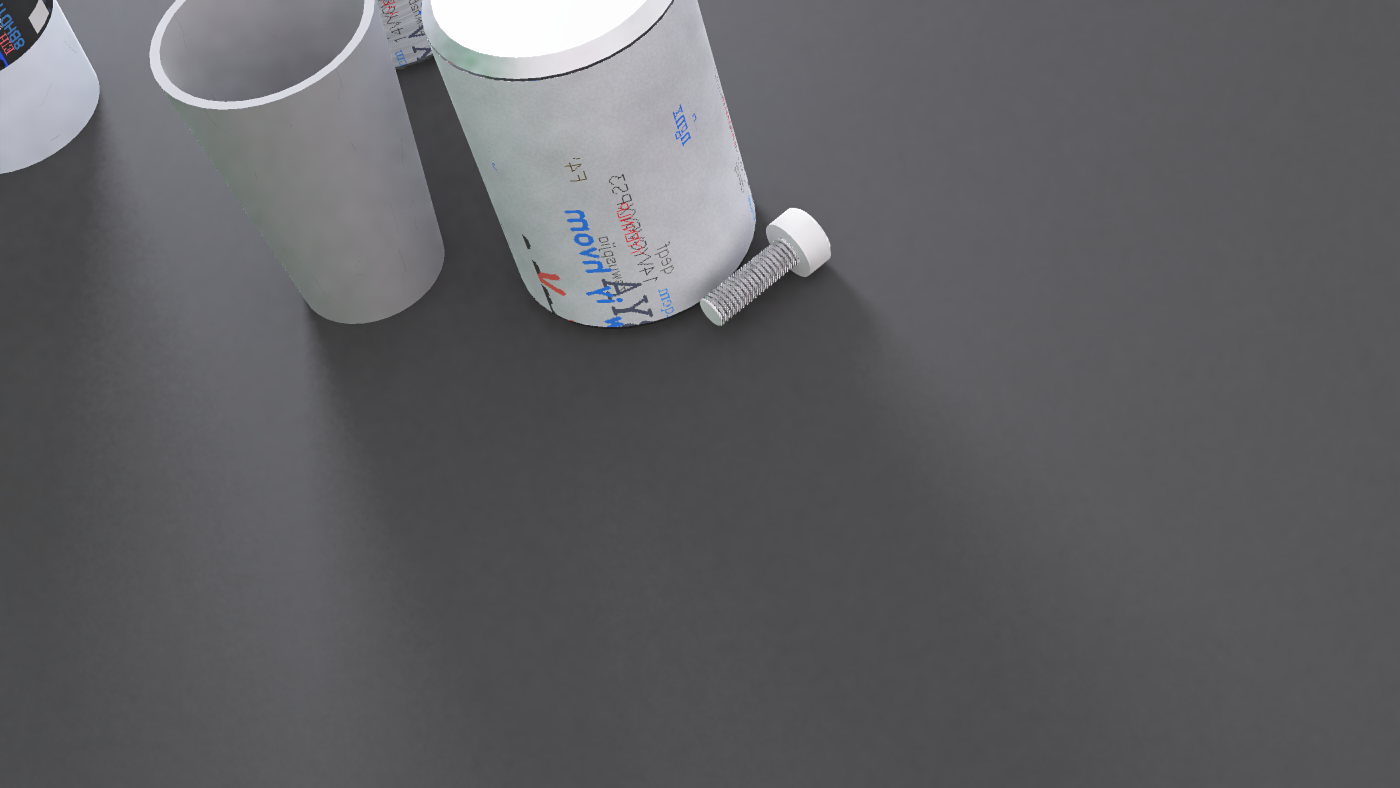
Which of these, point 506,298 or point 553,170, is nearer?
point 553,170

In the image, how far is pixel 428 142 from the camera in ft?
2.643

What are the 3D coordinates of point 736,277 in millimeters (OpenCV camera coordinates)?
(11, -34, 719)

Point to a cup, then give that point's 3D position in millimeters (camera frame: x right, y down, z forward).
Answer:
(309, 143), at (-109, -70, 692)

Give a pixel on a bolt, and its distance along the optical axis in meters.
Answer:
[782, 254], 0.723 meters

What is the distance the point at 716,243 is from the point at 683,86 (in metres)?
0.059

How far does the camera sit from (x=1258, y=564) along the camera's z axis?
0.636m

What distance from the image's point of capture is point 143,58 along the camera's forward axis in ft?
2.836

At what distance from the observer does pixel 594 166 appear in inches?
26.69

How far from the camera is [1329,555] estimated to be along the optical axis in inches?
24.92

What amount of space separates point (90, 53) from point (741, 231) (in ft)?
0.910

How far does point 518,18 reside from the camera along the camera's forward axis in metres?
0.663

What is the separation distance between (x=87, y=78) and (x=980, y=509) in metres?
0.366

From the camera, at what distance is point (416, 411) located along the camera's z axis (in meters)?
0.731

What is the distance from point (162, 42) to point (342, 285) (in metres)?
0.090

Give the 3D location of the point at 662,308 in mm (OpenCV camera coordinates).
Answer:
(-11, -25, 724)

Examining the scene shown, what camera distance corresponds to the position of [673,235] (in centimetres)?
70.6

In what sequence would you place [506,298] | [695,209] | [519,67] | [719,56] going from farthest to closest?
[719,56] → [506,298] → [695,209] → [519,67]
